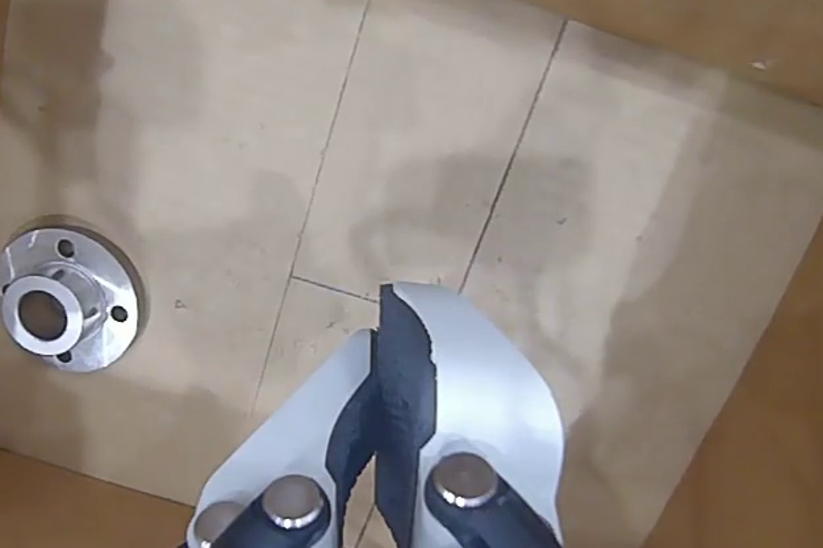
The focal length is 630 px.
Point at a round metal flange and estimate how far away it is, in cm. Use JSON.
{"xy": [69, 288], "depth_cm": 22.5}
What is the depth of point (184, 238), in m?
0.23
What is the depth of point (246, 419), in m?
0.26
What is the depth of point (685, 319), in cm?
23.6
